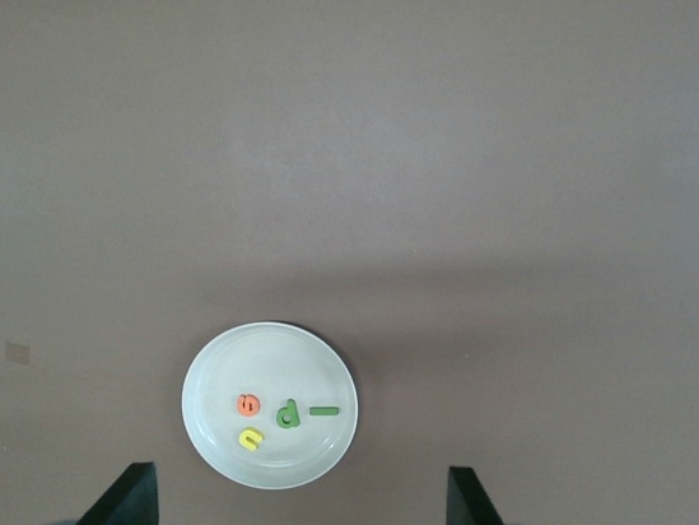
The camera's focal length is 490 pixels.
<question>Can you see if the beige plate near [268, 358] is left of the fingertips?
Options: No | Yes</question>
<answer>Yes</answer>
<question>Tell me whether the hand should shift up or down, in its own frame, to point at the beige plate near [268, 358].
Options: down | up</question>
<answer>down</answer>
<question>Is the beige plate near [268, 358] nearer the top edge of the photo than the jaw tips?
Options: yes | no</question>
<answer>yes</answer>
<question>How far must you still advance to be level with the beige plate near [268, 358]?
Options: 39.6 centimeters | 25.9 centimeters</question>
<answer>39.6 centimeters</answer>
